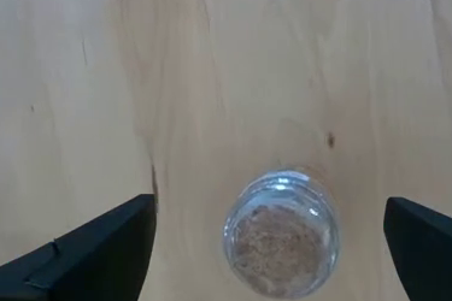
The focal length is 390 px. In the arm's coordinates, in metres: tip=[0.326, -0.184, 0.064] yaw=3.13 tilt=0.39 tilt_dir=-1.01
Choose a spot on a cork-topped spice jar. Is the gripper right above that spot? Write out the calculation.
Cork-topped spice jar: pixel (281, 229)
Going straight down, the gripper lands at: (274, 204)
Error right in the picture ≈ 0.002 m
Error up in the picture ≈ -0.008 m
Picture right, in the arm's axes = (cos(yaw), sin(yaw)) = (cos(3.13), sin(3.13)) = (-1.000, 0.012)
Picture up, in the arm's axes = (-sin(yaw), cos(yaw)) = (-0.012, -1.000)
Move = error right × picture right + error up × picture up = 0.002 × (-1.000, 0.012) + (-0.008) × (-0.012, -1.000) = (-0.002, 0.008) m
Target = tip + move = (0.326, -0.184) + (-0.002, 0.008) = (0.324, -0.176) m
Length of the move = √((-0.002)² + 0.008²) = 0.008 m
Lined up (within 0.02 m)? 0.008 < 0.02, so yes
